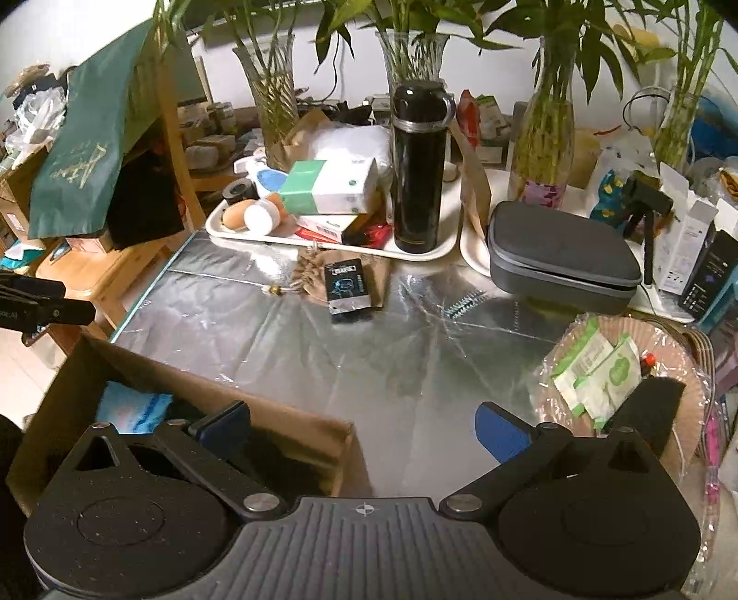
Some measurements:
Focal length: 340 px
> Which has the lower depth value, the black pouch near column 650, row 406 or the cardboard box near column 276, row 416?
the cardboard box
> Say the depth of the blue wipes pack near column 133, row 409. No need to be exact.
21 cm
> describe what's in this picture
a robot gripper faces a cluttered table with a plastic-looking cover, where there's a black bottle, a dark grey case, a tray of odds and ends, leafy plants in glass vases and a round basket of packets, with a cardboard box in front.
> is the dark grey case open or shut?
shut
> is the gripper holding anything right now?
no, its jaws are apart with nothing between them.
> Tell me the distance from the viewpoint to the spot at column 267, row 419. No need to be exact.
20 cm
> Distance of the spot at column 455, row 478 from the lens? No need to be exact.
31 cm
